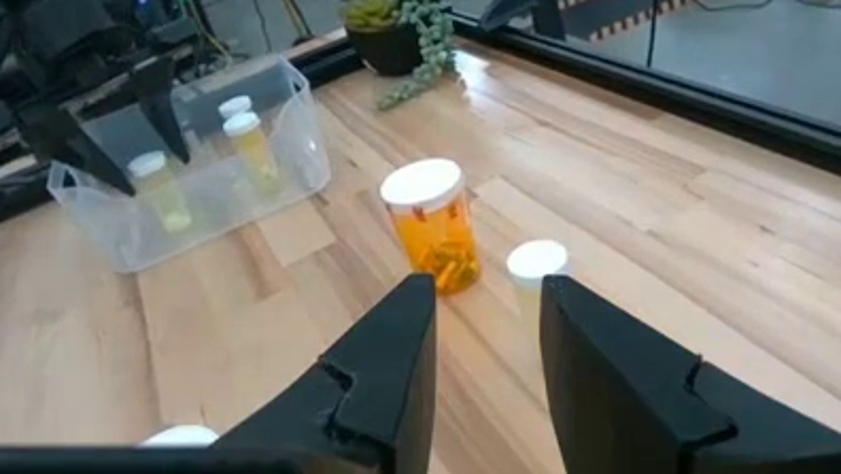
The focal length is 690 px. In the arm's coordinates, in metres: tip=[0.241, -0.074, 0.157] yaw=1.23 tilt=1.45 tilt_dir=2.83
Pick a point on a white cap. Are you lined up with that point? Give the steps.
White cap: at (423, 185)
Going straight down, the gripper lands: below the picture
Error right in the picture ≈ -0.044 m
Error up in the picture ≈ 0.244 m
Picture right, in the arm's axes = (cos(yaw), sin(yaw)) = (cos(1.23), sin(1.23)) = (0.334, 0.942)
Picture up, in the arm's axes = (-sin(yaw), cos(yaw)) = (-0.942, 0.334)
Move = error right × picture right + error up × picture up = -0.044 × (0.334, 0.942) + 0.244 × (-0.942, 0.334) = (-0.245, 0.040) m
Target = tip + move = (0.241, -0.074) + (-0.245, 0.040) = (-0.004, -0.034) m
Length of the move = √((-0.245)² + 0.040²) = 0.248 m
Lined up (within 0.02 m)? 0.248 ≥ 0.02, so no
